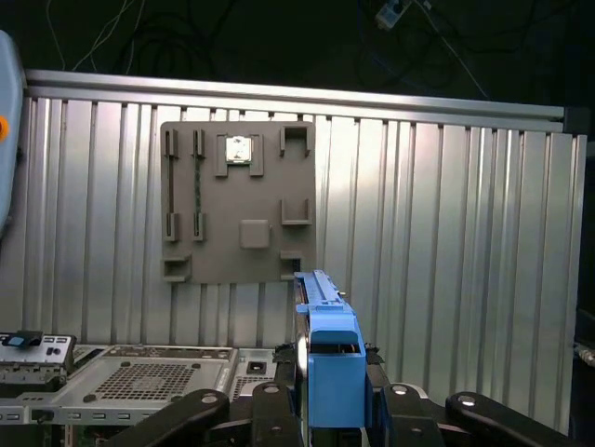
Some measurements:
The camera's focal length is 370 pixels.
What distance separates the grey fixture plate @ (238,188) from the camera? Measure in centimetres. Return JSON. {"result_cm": 49.5}
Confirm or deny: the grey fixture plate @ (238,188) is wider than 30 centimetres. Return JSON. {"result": false}
